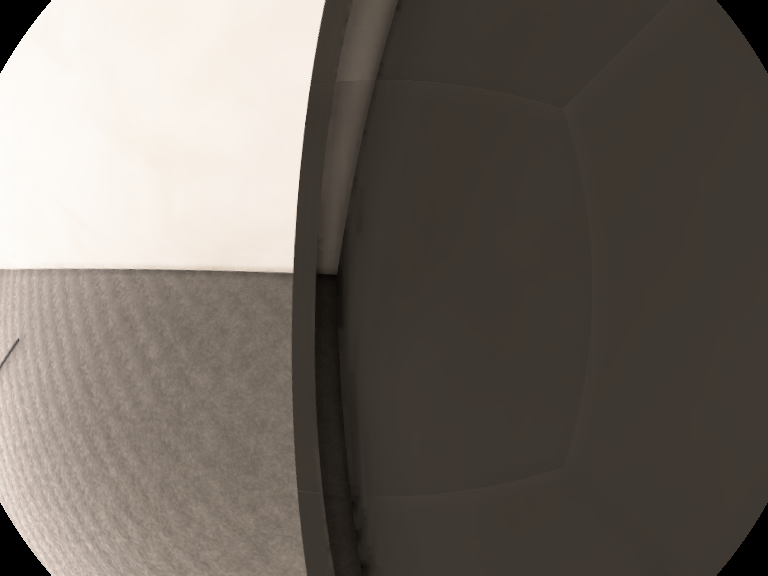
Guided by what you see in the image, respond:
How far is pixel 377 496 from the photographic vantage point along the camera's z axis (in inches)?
12.07

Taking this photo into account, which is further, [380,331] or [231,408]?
[231,408]

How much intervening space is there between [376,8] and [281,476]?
1121 millimetres

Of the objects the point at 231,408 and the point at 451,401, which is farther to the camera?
the point at 231,408

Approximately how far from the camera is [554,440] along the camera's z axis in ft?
0.229

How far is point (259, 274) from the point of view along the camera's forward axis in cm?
91.6

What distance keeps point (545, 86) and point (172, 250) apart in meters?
1.067

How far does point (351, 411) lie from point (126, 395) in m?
0.795

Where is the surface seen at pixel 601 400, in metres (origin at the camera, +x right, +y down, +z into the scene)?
(0.065, 0.034, 0.056)

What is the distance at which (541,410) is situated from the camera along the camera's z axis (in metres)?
0.079

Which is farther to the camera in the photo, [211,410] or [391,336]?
[211,410]

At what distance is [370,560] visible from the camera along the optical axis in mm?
345

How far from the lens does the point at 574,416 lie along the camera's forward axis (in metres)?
0.064

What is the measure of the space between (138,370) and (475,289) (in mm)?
1035

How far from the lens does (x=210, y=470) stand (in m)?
0.525

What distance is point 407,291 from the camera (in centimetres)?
23.0

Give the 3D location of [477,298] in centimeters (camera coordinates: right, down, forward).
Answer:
(4.7, 0.5, 12.8)

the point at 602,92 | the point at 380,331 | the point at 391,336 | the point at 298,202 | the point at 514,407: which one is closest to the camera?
the point at 298,202

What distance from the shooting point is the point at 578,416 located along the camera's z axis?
0.063 meters

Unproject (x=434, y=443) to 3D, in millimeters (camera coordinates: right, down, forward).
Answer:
(35, 108, 161)

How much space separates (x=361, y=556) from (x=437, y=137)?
88.4 centimetres

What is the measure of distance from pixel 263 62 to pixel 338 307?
2.447 ft

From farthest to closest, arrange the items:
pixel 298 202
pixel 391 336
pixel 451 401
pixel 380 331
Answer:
pixel 380 331 > pixel 391 336 > pixel 451 401 > pixel 298 202
